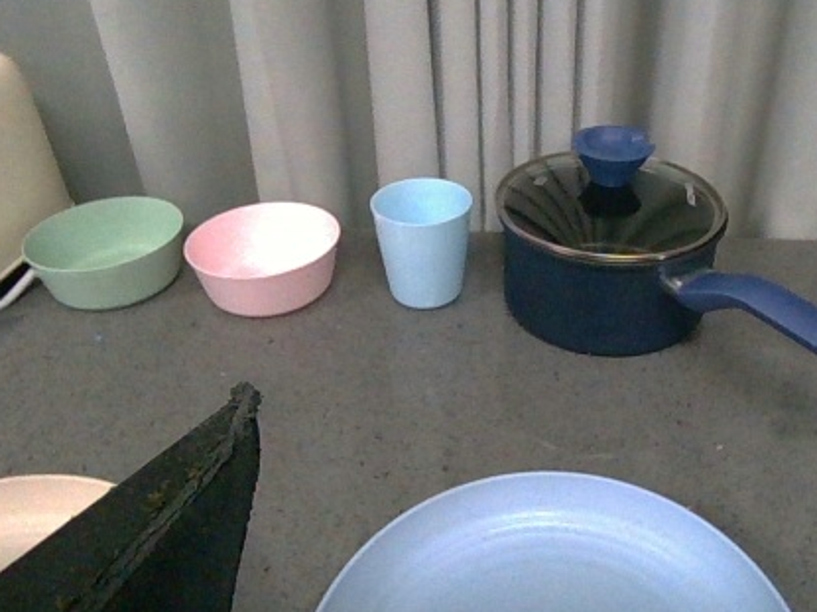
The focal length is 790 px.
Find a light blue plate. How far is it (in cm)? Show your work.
Position in the image: (564, 605)
Endpoints: (327, 591), (776, 591)
Size in pixels = 776 - 327 = 449 px
True size ~ 20.4 cm
Distance = focal length * true size / size in pixels = 790 * 20.4 / 449 = 35.9 cm
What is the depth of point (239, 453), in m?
0.091
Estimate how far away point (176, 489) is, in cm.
7.9
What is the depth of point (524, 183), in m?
0.597
